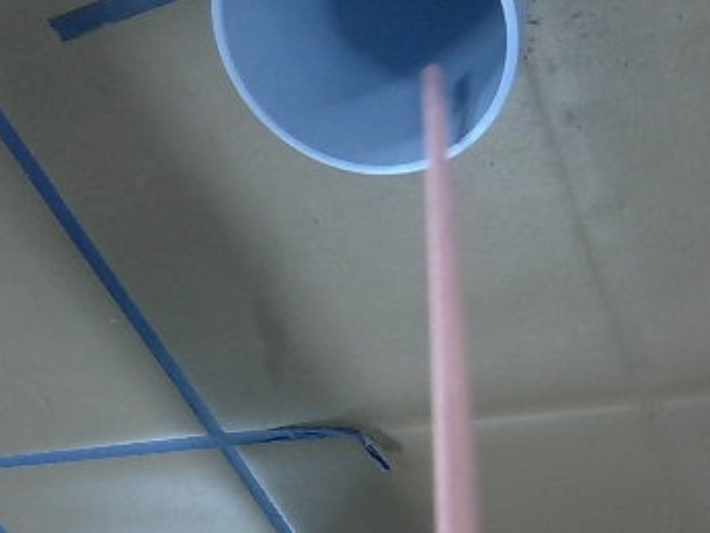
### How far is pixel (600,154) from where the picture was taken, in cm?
35.7 cm.

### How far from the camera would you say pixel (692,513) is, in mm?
463 mm.

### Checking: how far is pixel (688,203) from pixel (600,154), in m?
They're about 0.039 m apart.

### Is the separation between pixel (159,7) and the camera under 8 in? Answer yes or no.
no

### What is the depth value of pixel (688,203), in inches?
Somewhere near 14.1 in.

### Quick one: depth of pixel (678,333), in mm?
That's 398 mm.

